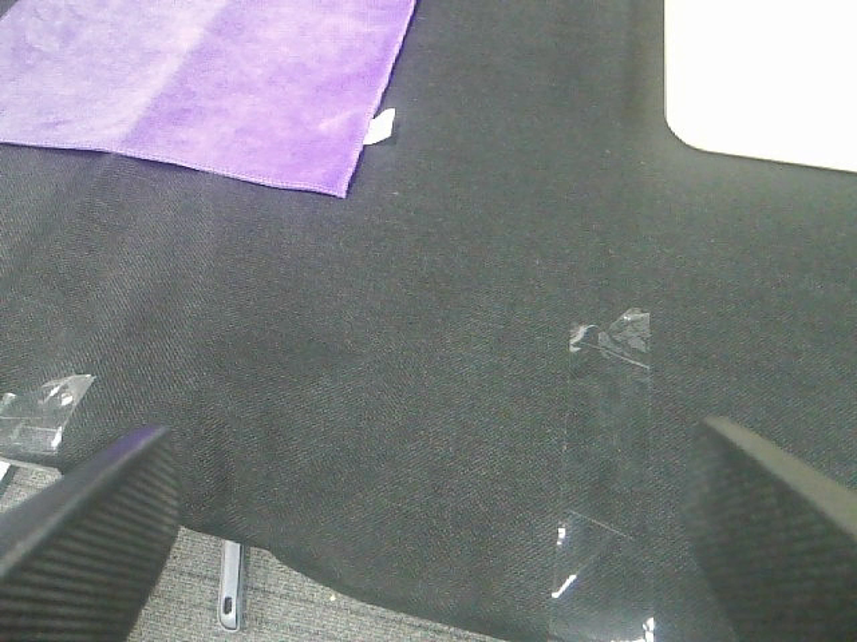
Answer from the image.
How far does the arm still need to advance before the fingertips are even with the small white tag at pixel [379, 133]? 37.1 cm
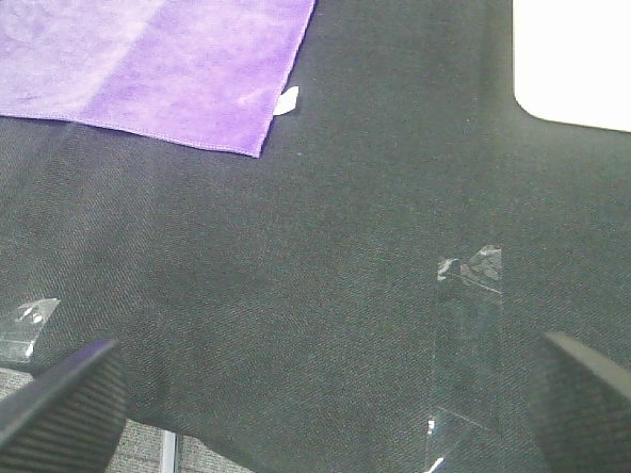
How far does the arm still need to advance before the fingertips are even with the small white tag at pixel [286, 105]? 37.1 cm
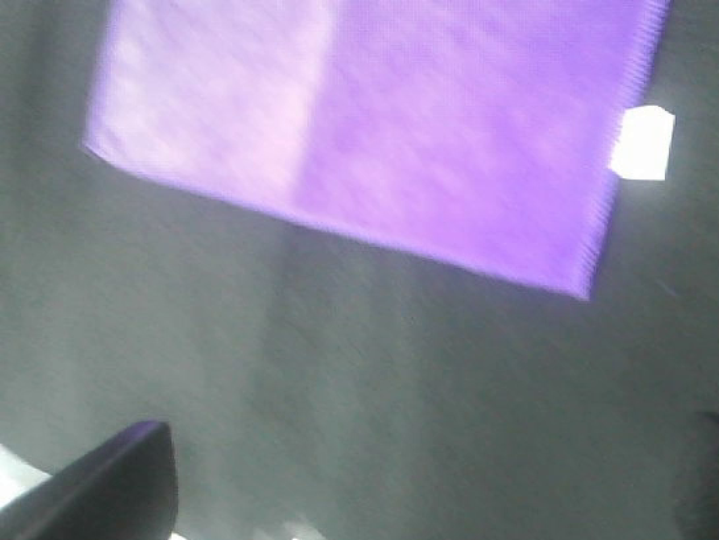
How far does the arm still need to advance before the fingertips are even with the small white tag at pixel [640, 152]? 15.3 cm
